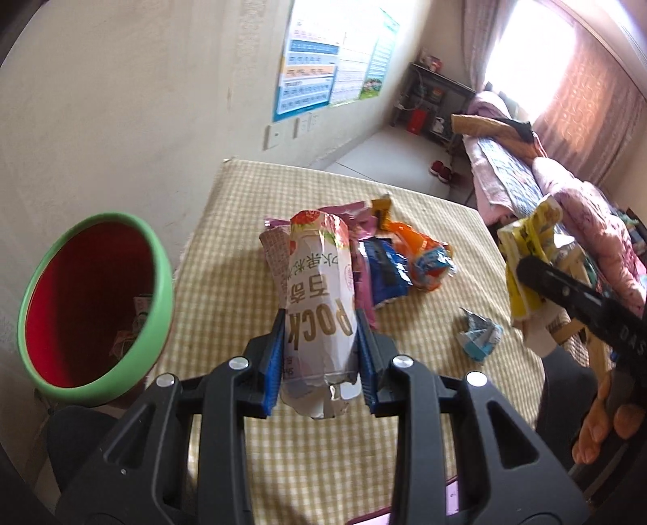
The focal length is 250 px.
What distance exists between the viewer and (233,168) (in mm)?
405

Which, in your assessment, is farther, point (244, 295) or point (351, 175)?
point (351, 175)

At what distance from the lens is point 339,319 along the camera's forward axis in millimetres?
99

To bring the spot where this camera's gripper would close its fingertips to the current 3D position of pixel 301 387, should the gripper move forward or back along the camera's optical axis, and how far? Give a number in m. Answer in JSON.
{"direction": "back", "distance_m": 0.040}

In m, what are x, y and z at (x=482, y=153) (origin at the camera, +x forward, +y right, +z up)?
(1.005, 0.818, 0.514)

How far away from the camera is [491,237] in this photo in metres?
0.452

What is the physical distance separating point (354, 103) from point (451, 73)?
1.749 m

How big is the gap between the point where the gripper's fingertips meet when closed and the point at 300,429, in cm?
13.4

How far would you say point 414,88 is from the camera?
2.020 meters

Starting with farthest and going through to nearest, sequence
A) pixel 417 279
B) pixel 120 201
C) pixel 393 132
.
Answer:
pixel 393 132
pixel 120 201
pixel 417 279

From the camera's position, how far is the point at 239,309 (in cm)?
24.6

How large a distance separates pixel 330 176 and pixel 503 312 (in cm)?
39.0

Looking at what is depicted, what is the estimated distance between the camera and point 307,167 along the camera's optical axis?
1.142 m

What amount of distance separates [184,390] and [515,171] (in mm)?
1241

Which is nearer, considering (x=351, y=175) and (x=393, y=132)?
(x=351, y=175)

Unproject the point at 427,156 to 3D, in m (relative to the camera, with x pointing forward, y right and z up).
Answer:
(1.903, 0.913, 0.838)

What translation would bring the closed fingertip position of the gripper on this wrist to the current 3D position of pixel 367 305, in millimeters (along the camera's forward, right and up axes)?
(119, 47, -18)

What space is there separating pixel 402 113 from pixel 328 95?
5.682ft

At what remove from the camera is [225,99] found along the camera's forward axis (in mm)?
492

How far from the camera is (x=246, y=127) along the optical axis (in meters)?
0.628

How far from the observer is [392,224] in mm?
356

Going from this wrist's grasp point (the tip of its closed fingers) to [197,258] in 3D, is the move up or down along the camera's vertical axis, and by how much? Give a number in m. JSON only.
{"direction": "up", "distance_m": 0.029}

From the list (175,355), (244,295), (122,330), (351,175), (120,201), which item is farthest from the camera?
(351,175)

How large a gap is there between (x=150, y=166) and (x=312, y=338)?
1.713ft

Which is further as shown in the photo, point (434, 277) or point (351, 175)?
point (351, 175)

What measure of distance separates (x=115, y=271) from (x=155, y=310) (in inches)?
7.58

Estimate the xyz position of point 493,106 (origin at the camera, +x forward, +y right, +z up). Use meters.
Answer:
(1.483, 1.482, 1.274)
